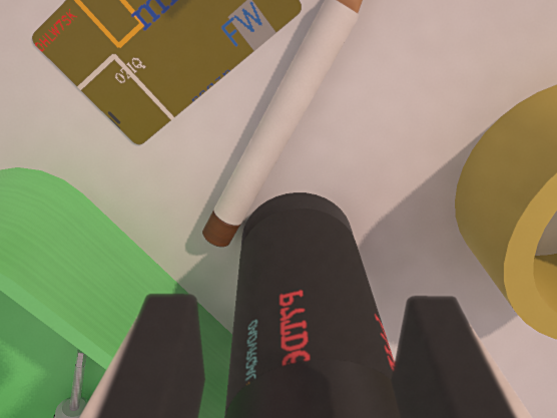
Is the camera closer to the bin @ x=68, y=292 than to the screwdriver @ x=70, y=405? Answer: yes
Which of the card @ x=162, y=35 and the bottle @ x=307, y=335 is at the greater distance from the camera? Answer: I'd go with the card.
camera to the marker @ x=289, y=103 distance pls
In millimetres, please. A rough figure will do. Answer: Estimated at 164 millimetres.
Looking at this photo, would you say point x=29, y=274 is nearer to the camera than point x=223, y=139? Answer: yes
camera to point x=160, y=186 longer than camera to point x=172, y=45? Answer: yes
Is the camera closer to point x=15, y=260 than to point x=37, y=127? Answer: yes
